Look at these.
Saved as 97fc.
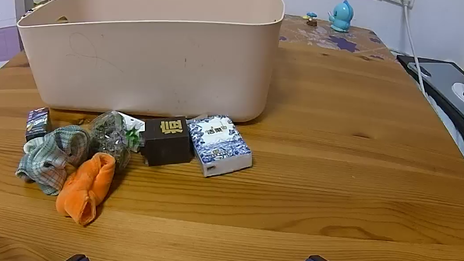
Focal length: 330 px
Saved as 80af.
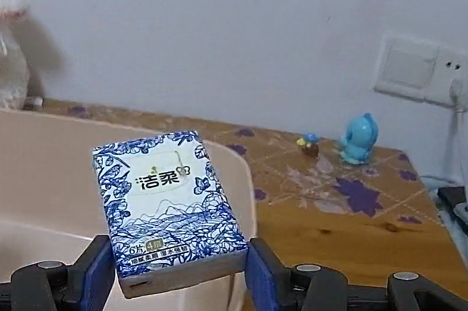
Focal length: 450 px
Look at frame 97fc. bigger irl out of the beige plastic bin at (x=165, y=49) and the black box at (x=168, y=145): the beige plastic bin
